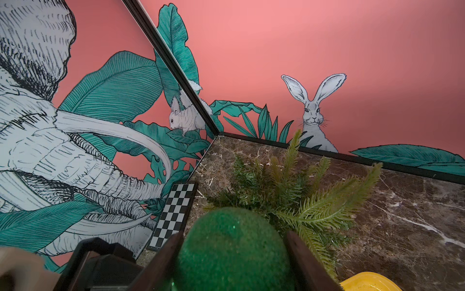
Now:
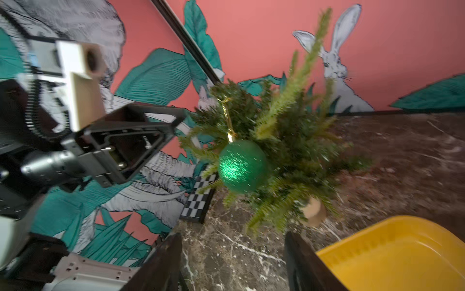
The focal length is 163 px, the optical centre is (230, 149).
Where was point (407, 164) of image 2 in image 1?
[365, 212]
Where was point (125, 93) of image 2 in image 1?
[75, 107]
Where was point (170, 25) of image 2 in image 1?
[139, 24]
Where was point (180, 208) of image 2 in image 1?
[146, 233]
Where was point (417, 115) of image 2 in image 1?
[370, 167]
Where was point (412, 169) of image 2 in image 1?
[368, 217]
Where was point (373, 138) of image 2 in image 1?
[338, 182]
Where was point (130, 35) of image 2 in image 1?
[81, 30]
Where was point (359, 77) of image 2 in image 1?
[332, 126]
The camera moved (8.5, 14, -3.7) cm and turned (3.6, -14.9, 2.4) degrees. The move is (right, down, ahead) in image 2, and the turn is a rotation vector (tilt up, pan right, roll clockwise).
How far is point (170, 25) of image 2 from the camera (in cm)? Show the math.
In image 1: (139, 24)
Lens distortion: small, but non-square pixels can throw off triangulation
Depth ≈ 72.3 cm
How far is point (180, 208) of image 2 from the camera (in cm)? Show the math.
In image 1: (146, 233)
Lens distortion: small, but non-square pixels can throw off triangulation
Depth ≈ 84.9 cm
